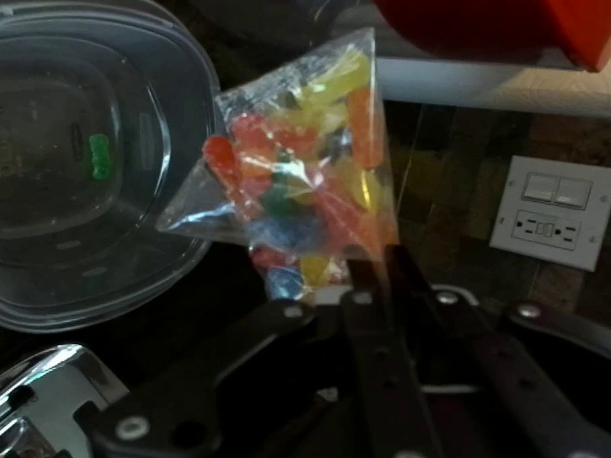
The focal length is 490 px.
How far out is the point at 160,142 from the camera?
32.6 centimetres

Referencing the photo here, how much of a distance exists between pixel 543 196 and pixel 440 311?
0.53 metres

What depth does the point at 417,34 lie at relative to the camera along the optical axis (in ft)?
0.88

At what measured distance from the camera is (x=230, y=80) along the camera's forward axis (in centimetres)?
40.1

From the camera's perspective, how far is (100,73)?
12.34 inches

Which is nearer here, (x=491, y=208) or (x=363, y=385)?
(x=363, y=385)

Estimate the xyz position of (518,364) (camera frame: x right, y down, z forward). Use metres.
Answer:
(0.041, 0.026, 0.096)

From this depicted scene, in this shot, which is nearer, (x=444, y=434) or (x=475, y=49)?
(x=444, y=434)

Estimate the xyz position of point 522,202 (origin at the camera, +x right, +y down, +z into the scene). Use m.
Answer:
(0.258, -0.032, 0.600)

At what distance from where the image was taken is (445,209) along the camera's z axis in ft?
2.17

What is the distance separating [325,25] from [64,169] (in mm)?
278

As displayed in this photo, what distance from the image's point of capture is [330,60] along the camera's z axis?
178 millimetres

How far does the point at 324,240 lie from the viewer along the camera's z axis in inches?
6.65

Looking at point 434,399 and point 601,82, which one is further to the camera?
point 601,82

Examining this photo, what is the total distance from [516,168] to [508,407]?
57.6cm

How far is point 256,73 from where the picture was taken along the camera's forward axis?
0.42 meters

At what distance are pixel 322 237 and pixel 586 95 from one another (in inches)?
11.36
